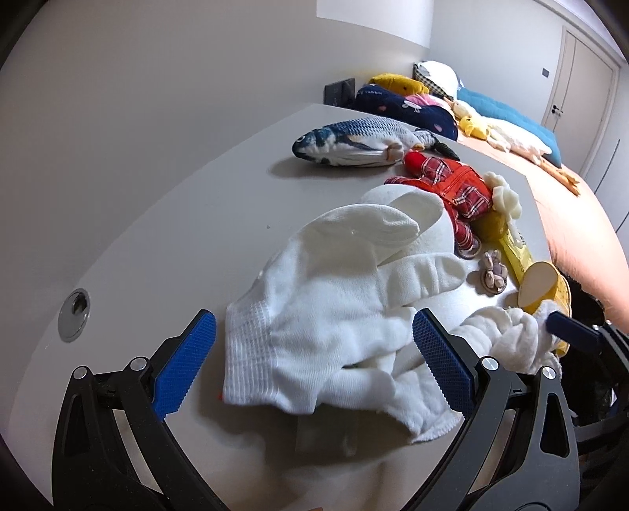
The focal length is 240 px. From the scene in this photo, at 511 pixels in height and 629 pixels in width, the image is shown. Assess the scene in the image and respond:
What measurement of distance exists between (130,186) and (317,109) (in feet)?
1.314

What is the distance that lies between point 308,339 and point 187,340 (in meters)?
0.056

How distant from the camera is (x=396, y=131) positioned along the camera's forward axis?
0.291 m

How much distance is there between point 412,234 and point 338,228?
1.56 inches

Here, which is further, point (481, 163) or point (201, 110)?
point (481, 163)

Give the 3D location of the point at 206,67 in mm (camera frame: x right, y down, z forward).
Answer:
(-139, -233, 220)

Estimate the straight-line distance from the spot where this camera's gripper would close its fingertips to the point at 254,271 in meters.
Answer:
0.085

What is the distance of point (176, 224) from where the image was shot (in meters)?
0.231

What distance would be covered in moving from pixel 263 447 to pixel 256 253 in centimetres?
15.6

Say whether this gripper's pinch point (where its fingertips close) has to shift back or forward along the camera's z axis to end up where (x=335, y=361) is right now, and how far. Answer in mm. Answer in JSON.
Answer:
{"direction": "back", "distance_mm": 25}

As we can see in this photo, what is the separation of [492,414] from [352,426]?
0.080m

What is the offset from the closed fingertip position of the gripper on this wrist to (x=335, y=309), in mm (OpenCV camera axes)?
(10, -5, -11)

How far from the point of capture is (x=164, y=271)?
193 mm

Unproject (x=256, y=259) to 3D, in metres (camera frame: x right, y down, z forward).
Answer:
(-0.051, 0.007, 0.204)

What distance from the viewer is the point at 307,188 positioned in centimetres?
26.8

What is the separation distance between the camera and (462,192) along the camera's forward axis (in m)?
0.205

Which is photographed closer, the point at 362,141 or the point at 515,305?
the point at 515,305

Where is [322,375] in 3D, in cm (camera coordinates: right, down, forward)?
(0.3, 5.8, 10.1)

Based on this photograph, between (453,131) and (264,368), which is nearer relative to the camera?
(264,368)

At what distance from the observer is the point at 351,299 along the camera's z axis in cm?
12.3

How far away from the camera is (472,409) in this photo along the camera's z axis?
5.1cm

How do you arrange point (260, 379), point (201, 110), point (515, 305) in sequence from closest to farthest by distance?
point (260, 379) → point (515, 305) → point (201, 110)

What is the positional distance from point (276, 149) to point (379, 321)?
0.295 metres

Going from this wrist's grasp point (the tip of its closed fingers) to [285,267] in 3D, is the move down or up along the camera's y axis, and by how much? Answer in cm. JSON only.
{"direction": "up", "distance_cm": 2.6}

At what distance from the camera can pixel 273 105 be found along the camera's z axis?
1.229 feet

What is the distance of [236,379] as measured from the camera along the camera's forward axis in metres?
0.109

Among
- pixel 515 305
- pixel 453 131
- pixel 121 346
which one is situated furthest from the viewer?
pixel 453 131
